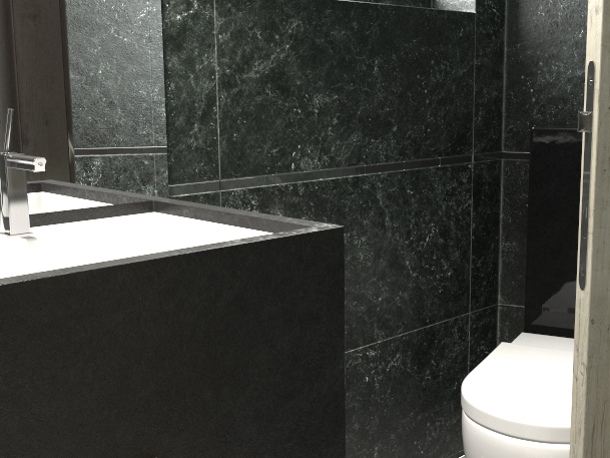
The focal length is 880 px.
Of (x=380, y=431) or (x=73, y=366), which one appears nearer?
(x=73, y=366)

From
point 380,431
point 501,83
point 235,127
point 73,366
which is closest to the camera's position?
point 73,366

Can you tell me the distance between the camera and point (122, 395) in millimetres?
1364

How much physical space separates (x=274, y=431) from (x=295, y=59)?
3.65 feet

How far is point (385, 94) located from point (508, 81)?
62cm

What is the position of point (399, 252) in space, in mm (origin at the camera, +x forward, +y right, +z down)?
(2721, 295, 72)

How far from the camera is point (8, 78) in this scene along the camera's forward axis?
1781mm

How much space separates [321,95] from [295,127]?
0.42 feet

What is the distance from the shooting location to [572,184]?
106 inches

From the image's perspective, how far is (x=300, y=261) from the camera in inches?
62.5

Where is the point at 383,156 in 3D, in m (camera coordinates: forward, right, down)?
(2.62, 0.24, -0.22)

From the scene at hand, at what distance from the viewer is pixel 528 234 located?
280 centimetres

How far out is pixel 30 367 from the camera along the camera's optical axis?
1257 mm

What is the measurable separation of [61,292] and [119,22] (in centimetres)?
85

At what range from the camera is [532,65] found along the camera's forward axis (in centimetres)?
295

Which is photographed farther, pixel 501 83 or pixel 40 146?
pixel 501 83

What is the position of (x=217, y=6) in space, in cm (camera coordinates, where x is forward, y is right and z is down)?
(216, -21, -54)

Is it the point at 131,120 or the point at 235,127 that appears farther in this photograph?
the point at 235,127

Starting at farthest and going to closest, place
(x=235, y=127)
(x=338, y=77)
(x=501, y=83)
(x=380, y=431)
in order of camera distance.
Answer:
(x=501, y=83)
(x=380, y=431)
(x=338, y=77)
(x=235, y=127)

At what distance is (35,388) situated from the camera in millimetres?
1266

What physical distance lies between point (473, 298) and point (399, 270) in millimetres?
426

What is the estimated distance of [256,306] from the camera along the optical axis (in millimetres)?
1528

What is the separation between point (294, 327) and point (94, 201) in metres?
0.60
